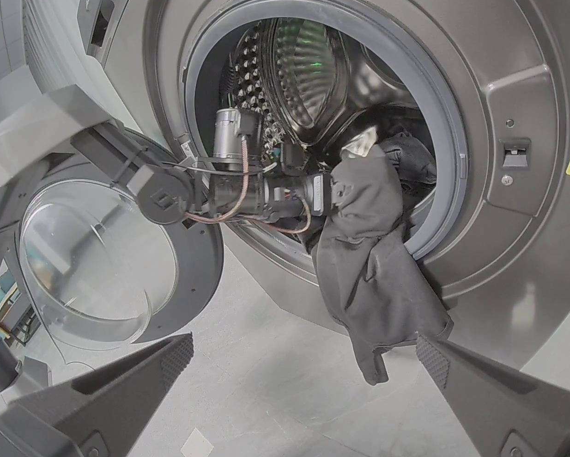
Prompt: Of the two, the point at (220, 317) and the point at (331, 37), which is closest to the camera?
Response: the point at (331, 37)

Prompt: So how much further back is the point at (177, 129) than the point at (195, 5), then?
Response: ~16.4 centimeters

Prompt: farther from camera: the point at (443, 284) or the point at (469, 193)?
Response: the point at (443, 284)

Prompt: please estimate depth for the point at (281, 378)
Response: ~55.0 centimeters

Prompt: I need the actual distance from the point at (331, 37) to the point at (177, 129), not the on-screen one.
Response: ~31.8 centimeters

